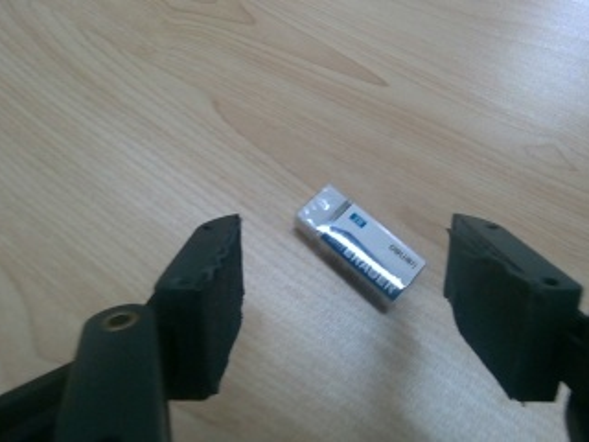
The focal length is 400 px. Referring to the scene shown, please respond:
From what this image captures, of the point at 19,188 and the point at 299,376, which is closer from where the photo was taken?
the point at 299,376

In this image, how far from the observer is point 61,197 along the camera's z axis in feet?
0.495

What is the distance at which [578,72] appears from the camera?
177 mm

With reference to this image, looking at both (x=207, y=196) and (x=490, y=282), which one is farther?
(x=207, y=196)

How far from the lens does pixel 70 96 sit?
0.565 ft

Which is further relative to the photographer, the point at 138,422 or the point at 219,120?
the point at 219,120

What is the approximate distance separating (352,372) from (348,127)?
95mm

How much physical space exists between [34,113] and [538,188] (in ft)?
0.673

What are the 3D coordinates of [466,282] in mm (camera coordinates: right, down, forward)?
(38, 14, 87)

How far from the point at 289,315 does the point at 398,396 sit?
41 millimetres

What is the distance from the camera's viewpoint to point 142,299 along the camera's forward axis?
0.134m

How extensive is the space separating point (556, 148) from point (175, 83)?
16.2cm

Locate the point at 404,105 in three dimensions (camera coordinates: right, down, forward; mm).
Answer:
(47, -49, 169)

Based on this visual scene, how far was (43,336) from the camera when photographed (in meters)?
0.129

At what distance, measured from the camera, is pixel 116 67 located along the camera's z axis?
18.0cm

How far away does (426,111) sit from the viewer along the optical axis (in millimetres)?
167

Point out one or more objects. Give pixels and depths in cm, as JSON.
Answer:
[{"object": "small eraser", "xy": [359, 245], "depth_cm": 12.9}]

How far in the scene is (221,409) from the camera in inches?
4.68
